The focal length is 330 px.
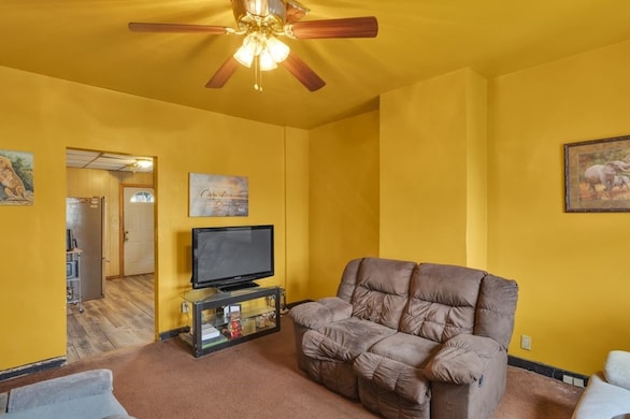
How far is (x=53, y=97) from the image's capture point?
9.98 ft

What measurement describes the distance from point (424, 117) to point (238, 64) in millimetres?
1892

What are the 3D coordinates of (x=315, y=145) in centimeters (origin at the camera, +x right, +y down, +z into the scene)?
(1, -95, 489)

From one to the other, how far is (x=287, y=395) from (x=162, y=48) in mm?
2793

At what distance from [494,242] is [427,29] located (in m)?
1.99

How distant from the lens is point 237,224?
4.26 meters

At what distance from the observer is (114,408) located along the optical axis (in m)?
1.67

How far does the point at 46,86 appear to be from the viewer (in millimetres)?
3007

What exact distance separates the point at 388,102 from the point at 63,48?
2.81 meters

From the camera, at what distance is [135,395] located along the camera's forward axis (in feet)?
8.40

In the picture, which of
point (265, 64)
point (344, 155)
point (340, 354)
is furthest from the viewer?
point (344, 155)

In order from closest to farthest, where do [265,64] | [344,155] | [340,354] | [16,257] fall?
[265,64] < [340,354] < [16,257] < [344,155]

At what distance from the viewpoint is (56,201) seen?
3.06 meters

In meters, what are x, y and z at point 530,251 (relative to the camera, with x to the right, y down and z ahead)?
(1.90, 0.38, 2.88)

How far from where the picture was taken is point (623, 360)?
1.85m

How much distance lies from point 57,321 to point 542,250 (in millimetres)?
4402

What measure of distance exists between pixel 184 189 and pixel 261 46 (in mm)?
2431

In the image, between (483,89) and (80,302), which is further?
(80,302)

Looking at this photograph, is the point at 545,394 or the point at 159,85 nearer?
the point at 545,394

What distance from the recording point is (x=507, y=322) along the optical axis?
2294mm

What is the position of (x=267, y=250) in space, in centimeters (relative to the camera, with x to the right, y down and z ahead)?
(-59, 51, 406)

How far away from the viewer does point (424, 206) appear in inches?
125

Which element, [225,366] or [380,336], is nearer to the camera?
[380,336]
